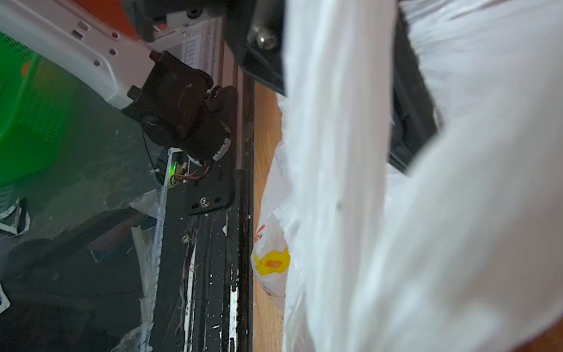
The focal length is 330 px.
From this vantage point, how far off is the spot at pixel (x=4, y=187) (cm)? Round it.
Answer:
That's 70 cm.
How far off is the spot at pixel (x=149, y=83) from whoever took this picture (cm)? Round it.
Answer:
That's 39 cm.
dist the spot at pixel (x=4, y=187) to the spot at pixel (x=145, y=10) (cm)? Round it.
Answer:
Best guess: 72 cm.
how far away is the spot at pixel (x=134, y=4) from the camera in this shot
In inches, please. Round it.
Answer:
Looks like 5 in.
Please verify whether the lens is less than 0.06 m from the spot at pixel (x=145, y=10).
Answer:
no
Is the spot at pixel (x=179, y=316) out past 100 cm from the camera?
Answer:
no
